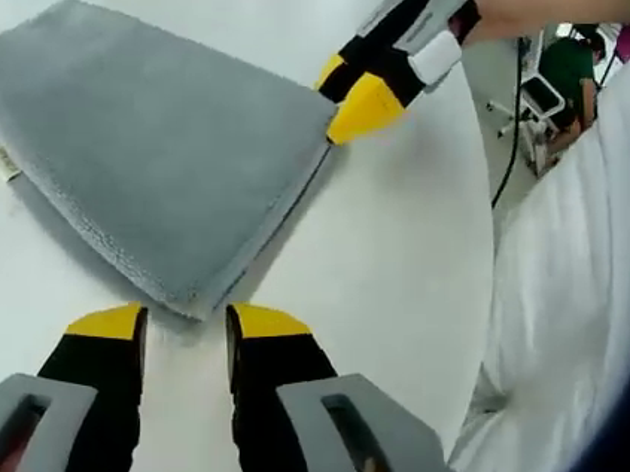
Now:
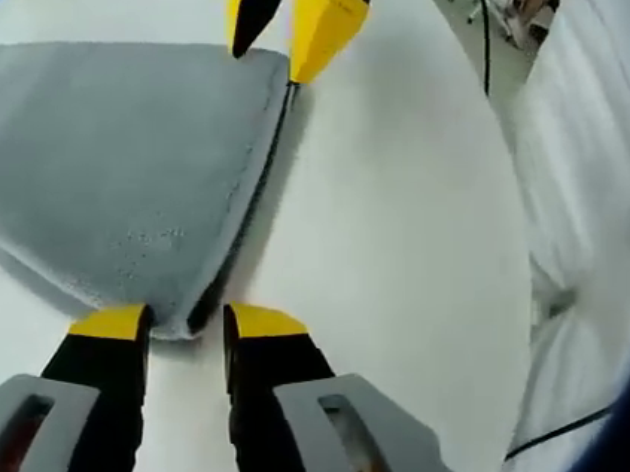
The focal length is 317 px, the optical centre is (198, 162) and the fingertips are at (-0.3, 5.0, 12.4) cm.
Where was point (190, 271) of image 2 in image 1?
[217, 263]
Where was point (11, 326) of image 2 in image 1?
[17, 261]
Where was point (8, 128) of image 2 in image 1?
[68, 78]
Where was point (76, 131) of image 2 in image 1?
[137, 106]
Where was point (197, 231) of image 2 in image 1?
[228, 231]
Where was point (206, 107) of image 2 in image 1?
[259, 130]
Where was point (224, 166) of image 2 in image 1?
[263, 184]
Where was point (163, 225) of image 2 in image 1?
[197, 215]
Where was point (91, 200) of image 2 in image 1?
[137, 171]
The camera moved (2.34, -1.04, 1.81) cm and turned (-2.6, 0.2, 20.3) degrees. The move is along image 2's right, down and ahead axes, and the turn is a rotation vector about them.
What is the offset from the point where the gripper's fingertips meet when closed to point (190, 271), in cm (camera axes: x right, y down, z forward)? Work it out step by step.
Match in image 1: (217, 263)
Lens distortion: small
Corrected for the turn = (217, 263) rotated by (2.6, -0.2, -20.3) degrees = (247, 235)
Parallax in x = 247 - 190 = 57 px
Pixels from centre = 247 - 198 = 49 px
Depth = (focal length × move right - pixels from centre × move ahead) / parallax = (317 × 2.34 - 49 × 1.81) / 57 = (741.78 - 88.69) / 57 = 653.09 / 57 = 11.5 cm
Right of the camera = (x - centre x) × depth / focal length = (190 - 198) × 11.5 / 317 = -0.3 cm
Down from the camera = (y - centre y) × depth / focal length = (271 - 162) × 11.5 / 317 = 4.0 cm
Offset = (right, down, depth) - fingertips = (-0.3, 4.0, 11.5) - (-0.3, 5.0, 12.4) = (0.0, -1.0, -0.9) cm
Would the fingertips close on that exact spot? yes
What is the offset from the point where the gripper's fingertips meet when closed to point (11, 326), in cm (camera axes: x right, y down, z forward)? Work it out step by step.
Match in image 1: (17, 261)
Lens distortion: too large to triangulate
Depth by eye ≈ 13.1 cm
Right of the camera ≈ -10.1 cm
Down from the camera ≈ 8.9 cm
Offset = (right, down, depth) - fingertips = (-10.1, 8.9, 13.1) - (-0.3, 5.0, 12.4) = (-9.8, 3.9, 0.7) cm
Would the fingertips close on that exact spot? no
